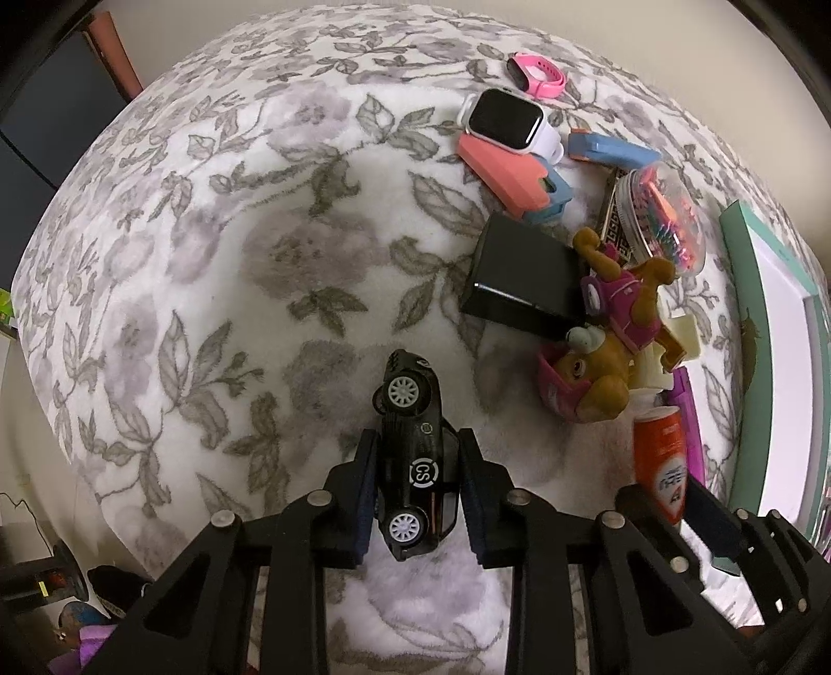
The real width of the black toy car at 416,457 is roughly 0.03 m.
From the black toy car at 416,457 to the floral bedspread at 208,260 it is 0.16 m.
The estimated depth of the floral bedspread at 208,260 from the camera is 0.15 m.
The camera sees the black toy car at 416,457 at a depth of 0.10 m.
